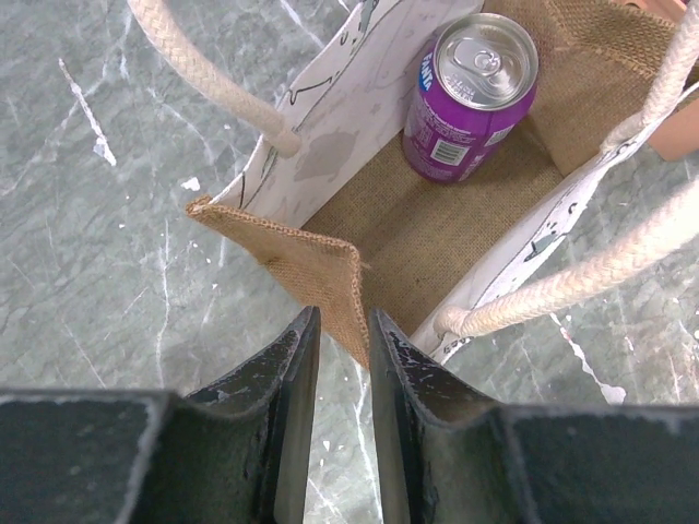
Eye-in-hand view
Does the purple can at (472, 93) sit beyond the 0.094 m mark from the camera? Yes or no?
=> yes
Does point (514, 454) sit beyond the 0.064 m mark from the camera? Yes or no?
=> no
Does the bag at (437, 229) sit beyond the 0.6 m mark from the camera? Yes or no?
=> no
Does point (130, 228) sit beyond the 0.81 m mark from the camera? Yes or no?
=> no
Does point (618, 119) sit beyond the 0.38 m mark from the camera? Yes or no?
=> no
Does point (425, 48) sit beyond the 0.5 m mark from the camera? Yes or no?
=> no
